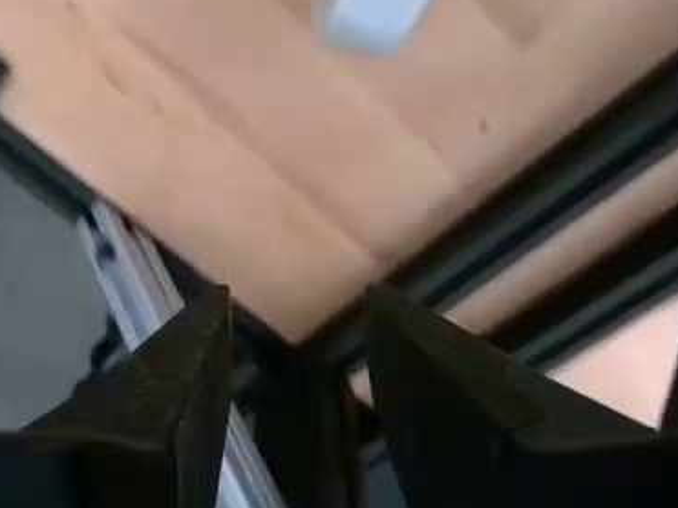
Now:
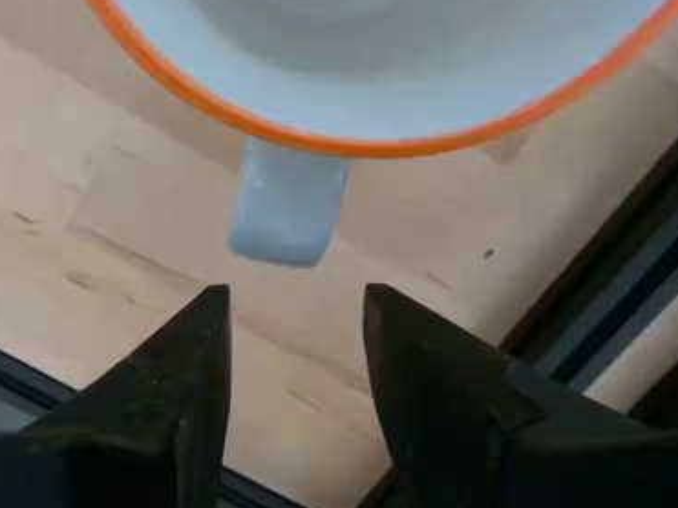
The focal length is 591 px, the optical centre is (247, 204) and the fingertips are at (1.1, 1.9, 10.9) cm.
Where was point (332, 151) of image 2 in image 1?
out of view
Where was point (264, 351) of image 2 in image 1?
[255, 169]
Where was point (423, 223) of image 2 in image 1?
[434, 86]
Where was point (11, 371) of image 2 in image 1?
[33, 157]
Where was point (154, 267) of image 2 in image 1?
[186, 81]
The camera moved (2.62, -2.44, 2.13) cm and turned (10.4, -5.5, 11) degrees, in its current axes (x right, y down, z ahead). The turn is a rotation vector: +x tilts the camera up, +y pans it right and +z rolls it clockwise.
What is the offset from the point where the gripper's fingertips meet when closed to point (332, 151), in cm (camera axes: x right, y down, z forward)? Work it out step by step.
Match in image 1: out of view, so can't triangulate
Depth by eye: about 7.6 cm
Right of the camera = (x - centre x) * depth / focal length = (332 - 247) * 7.6 / 591 = 1.1 cm
Down from the camera = (y - centre y) * depth / focal length = (151 - 204) * 7.6 / 591 = -0.7 cm
Offset = (right, down, depth) - fingertips = (1.1, -0.7, 7.6) - (1.1, 1.9, 10.9) = (0.0, -2.6, -3.3) cm
Would closing now pinch that exact spot? no
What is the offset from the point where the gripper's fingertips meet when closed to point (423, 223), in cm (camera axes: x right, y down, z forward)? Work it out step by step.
Match in image 1: (434, 86)
Lens distortion: small
Without the rotation = (434, 86) rotated by (-10.4, 5.5, -11) degrees = (476, 153)
Shift in y = 153 - 223 = -70 px
Pixels from centre = 153 - 204 = -51 px
Depth = (focal length * move down - pixels from centre * move ahead) / shift = (591 * (-2.44) - (-51) * 2.13) / (-70) = (-1442.04 - (-108.63)) / (-70) = -1333.41 / (-70) = 19.0 cm
Right of the camera = (x - centre x) * depth / focal length = (423 - 247) * 19.0 / 591 = 5.7 cm
Down from the camera = (y - centre y) * depth / focal length = (223 - 204) * 19.0 / 591 = 0.6 cm
Offset = (right, down, depth) - fingertips = (5.7, 0.6, 19.0) - (1.1, 1.9, 10.9) = (4.6, -1.3, 8.1) cm
Would closing now pinch that exact spot? no
